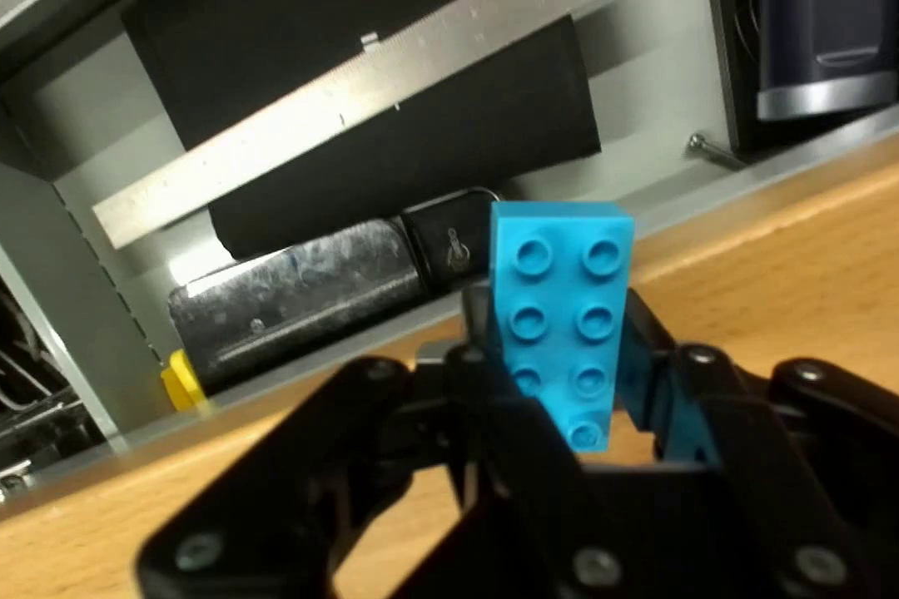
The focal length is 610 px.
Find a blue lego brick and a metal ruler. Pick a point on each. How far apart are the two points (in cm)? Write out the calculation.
Blue lego brick: at (561, 244), depth ≈ 14.4 cm
Metal ruler: at (476, 26), depth ≈ 24.9 cm
Difference in the image plane ≈ 10.0 cm
Depth difference = 24.9 - 14.4 = 10.5 cm
Straight-line distance = √(difference in the image plane² + depth difference²) = √(10.0² + 10.5²) = 14.5 cm
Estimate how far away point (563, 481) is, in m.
0.08
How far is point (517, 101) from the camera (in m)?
0.26
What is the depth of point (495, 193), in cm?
27.9
